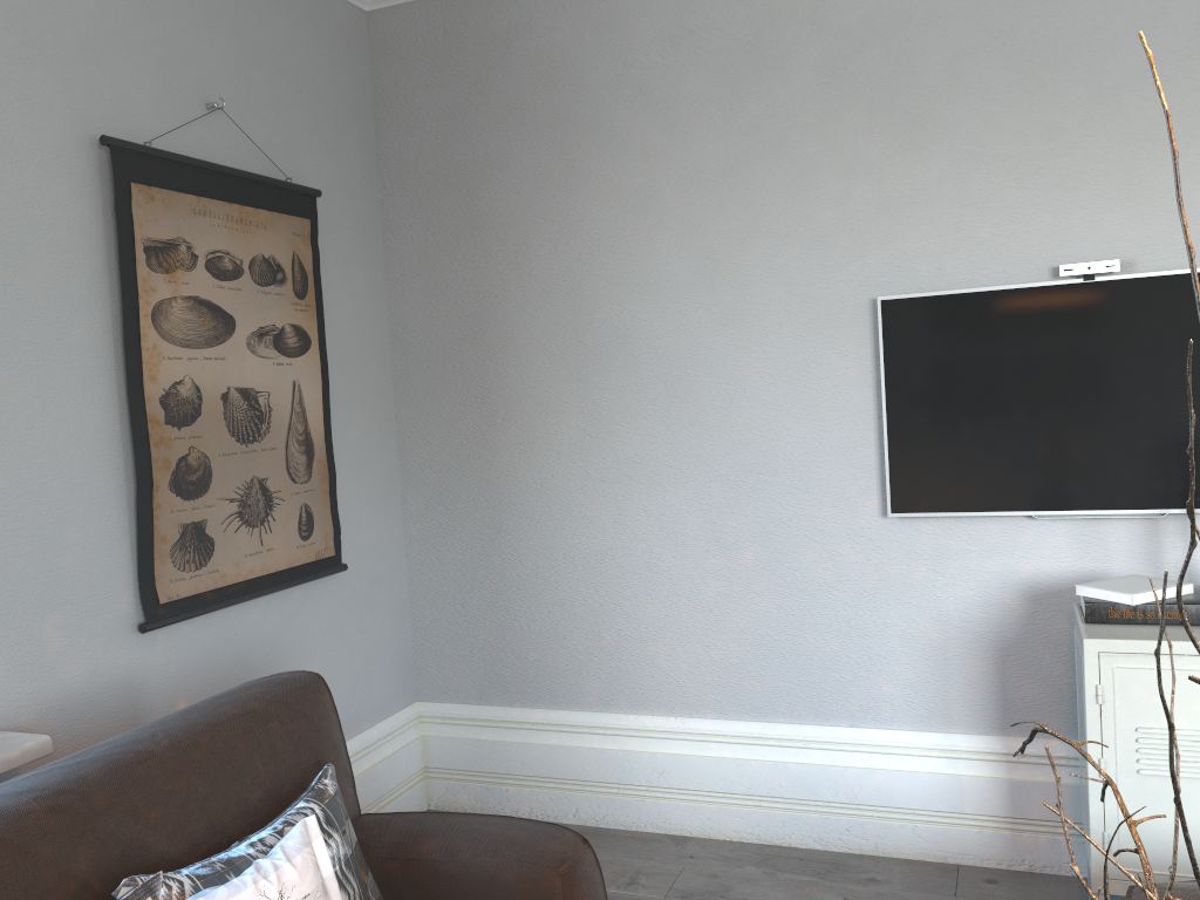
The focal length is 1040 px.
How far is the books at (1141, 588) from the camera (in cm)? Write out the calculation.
Endpoints: (1075, 590), (1193, 590)
True size ≈ 27.9 cm
Apparent size = 1193 - 1075 = 118 px
Depth = focal length × true size / apparent size = 1040 × 27.9 / 118 = 245.9 cm
